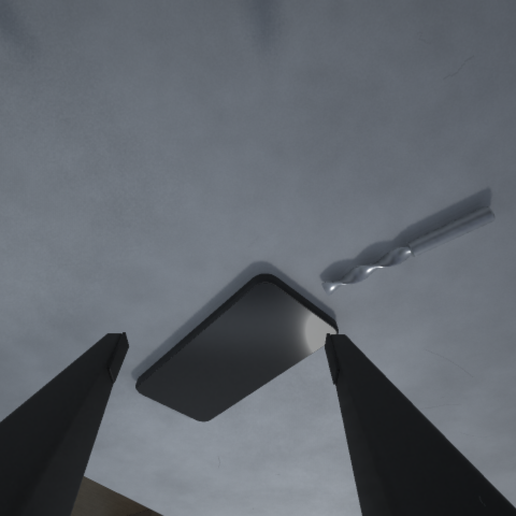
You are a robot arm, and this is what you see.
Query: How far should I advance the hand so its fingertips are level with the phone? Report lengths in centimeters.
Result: 6.6 centimetres
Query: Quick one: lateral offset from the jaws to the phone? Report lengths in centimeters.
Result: 0.2 centimetres right
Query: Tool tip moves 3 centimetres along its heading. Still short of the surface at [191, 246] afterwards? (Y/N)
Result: Y
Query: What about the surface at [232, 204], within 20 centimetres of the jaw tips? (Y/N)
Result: Y
